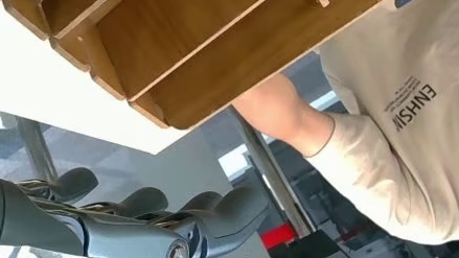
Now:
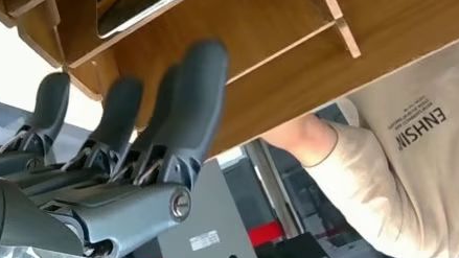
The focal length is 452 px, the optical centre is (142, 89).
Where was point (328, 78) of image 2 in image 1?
[302, 31]
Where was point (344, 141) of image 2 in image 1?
[342, 127]
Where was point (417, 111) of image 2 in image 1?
[408, 92]
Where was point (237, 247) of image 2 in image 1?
[251, 250]
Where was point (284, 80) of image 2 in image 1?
[262, 38]
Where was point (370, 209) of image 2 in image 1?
[376, 193]
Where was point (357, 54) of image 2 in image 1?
[326, 3]
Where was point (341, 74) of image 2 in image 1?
[314, 25]
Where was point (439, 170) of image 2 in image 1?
[438, 145]
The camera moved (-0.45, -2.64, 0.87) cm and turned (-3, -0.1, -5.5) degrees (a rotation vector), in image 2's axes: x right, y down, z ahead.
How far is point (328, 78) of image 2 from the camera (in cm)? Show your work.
In image 1: (302, 31)
Lens distortion: small
Without the rotation = (302, 31) rotated by (3, 0.1, 5.5) degrees = (310, 23)
Disparity in y = 23 - 78 = -55 px
Pixels from centre = 23 - 89 = -66 px
Depth = (focal length * move down - pixels from centre * move ahead) / disparity = (452 * (-2.64) - (-66) * 0.87) / (-55) = (-1193.28 - (-57.42)) / (-55) = -1135.86 / (-55) = 20.7 cm
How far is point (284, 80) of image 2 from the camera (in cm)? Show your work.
In image 1: (262, 38)
Lens distortion: small
Without the rotation = (262, 38) rotated by (3, 0.1, 5.5) degrees = (269, 26)
Disparity in y = 26 - 80 = -54 px
Pixels from centre = 26 - 89 = -63 px
Depth = (focal length * move down - pixels from centre * move ahead) / disparity = (452 * (-2.64) - (-63) * 0.87) / (-54) = (-1193.28 - (-54.81)) / (-54) = -1138.47 / (-54) = 21.1 cm
